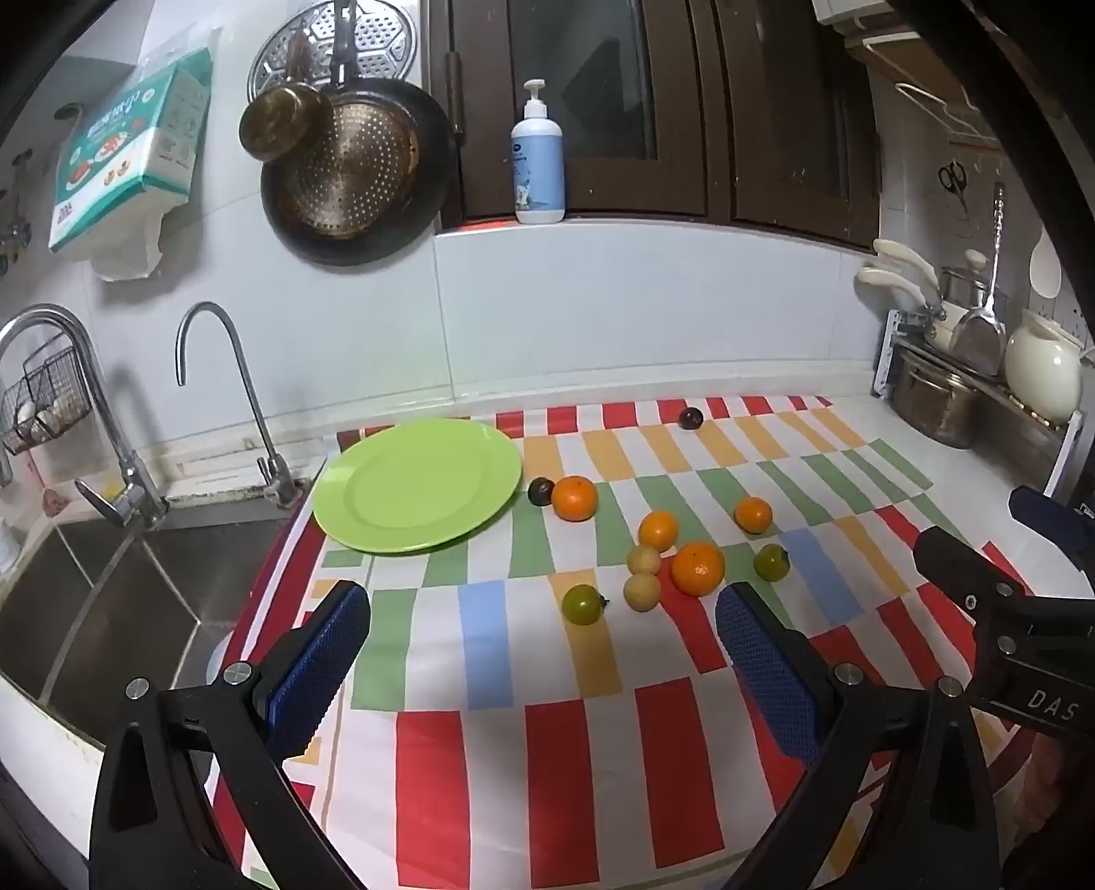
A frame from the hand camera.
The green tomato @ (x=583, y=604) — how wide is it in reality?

28 mm

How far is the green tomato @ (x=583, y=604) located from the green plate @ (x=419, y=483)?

231 mm

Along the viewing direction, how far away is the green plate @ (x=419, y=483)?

423 mm

